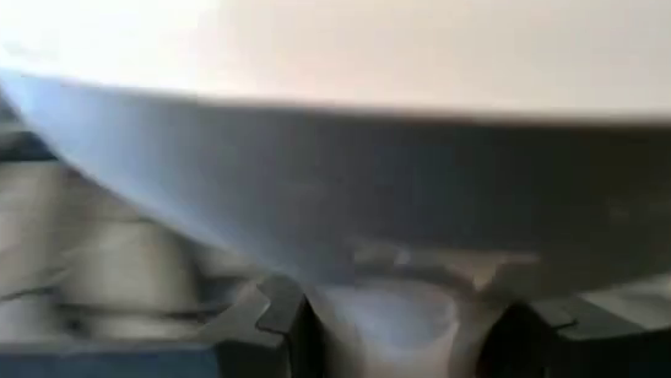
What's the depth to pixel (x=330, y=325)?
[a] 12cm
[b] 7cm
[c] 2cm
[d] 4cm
[b] 7cm
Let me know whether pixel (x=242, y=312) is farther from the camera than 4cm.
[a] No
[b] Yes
[b] Yes
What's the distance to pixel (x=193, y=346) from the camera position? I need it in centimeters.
3cm
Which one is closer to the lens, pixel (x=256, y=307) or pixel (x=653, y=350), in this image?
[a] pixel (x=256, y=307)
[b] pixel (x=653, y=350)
[b] pixel (x=653, y=350)
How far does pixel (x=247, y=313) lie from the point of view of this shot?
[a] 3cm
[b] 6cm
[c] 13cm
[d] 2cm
[b] 6cm
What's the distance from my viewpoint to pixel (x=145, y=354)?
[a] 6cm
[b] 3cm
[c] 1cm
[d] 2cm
[b] 3cm
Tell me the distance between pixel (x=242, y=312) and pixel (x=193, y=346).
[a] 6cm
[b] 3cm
[b] 3cm
